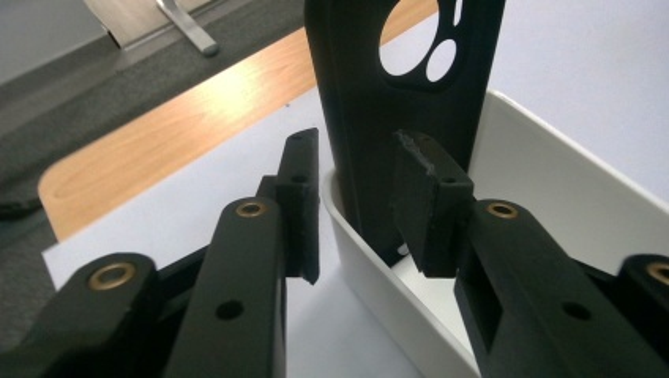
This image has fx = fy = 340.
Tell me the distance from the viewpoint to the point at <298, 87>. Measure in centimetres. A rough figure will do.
approx. 33 cm
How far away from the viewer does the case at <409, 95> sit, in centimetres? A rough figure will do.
approx. 13 cm
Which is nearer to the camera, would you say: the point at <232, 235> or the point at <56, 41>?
the point at <232, 235>
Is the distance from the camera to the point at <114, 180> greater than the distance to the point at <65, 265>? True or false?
true
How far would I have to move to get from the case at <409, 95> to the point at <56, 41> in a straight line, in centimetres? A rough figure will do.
approx. 171 cm
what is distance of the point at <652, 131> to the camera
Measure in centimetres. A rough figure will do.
approx. 25 cm
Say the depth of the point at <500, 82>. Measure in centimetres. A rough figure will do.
approx. 28 cm
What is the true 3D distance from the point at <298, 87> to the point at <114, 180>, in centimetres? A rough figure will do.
approx. 18 cm
